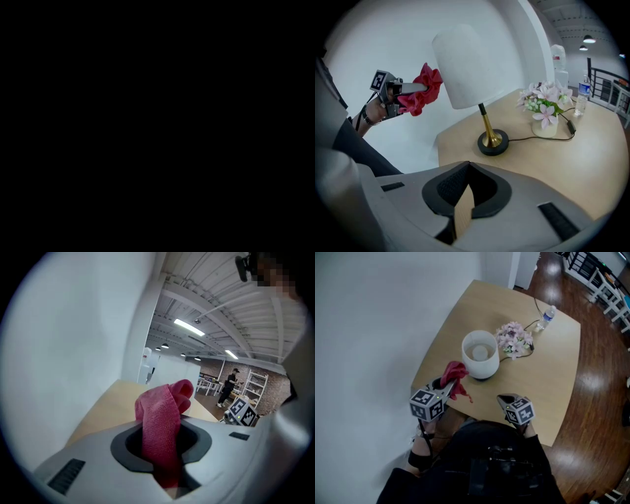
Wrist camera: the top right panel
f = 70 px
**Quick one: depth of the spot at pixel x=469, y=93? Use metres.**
0.137 m.

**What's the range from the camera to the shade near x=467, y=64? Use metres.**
0.113 m.

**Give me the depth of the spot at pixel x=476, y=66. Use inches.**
4.5 in.

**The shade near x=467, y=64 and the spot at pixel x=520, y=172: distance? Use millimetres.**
305 mm.

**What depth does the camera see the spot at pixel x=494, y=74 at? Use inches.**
5.0 in.

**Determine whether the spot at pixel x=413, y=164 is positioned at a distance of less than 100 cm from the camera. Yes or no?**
Yes.

